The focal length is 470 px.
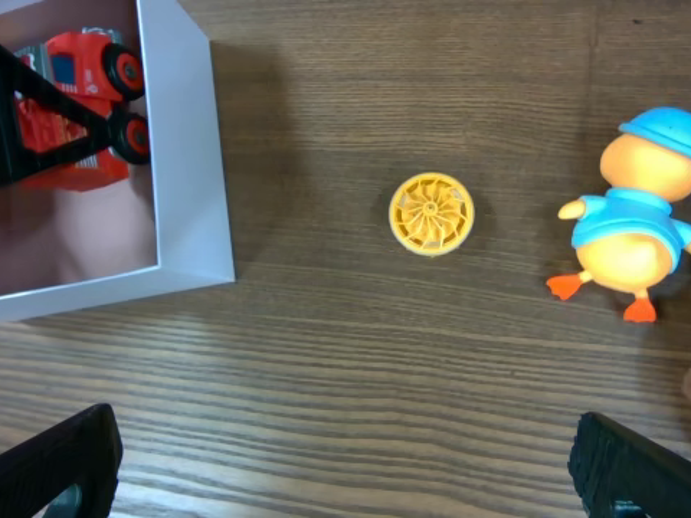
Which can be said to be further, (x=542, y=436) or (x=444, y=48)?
(x=444, y=48)

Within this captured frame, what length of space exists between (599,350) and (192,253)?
250mm

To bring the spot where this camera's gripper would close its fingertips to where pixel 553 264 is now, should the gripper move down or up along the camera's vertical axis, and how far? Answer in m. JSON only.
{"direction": "up", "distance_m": 0.031}

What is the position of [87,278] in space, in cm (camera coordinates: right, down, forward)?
(-19.5, 1.5, 35.5)

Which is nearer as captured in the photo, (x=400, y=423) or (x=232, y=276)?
(x=400, y=423)

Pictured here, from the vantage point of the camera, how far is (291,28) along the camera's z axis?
0.35 metres

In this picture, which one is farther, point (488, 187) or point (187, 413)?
point (187, 413)

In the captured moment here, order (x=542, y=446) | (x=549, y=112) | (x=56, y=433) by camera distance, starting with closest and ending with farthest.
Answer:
(x=56, y=433)
(x=542, y=446)
(x=549, y=112)

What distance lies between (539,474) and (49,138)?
1.111 feet

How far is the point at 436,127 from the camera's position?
1.035 feet

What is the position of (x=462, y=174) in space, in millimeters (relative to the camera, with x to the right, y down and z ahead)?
(78, -56, 308)

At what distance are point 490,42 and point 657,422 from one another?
0.26m

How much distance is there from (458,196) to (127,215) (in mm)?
244

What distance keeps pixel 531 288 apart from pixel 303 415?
0.556 feet

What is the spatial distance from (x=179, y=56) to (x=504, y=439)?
0.32 meters

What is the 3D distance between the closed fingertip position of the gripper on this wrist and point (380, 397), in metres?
0.21

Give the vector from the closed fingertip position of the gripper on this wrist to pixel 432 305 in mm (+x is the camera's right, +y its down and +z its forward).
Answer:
(55, -4, 207)

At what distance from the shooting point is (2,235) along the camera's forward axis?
14.73 inches

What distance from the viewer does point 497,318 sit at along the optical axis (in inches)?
11.52

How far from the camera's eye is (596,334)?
0.917 feet

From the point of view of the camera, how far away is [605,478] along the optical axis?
0.08m

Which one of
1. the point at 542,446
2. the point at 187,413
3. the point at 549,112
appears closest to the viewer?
the point at 542,446

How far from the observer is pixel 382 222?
0.32 meters

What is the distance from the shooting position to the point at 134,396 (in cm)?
33.7

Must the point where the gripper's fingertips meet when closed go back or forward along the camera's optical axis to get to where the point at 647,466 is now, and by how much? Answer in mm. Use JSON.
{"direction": "back", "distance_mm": 24}

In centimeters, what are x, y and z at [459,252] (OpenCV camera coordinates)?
(7.5, -0.4, 30.2)

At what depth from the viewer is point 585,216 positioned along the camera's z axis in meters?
0.26
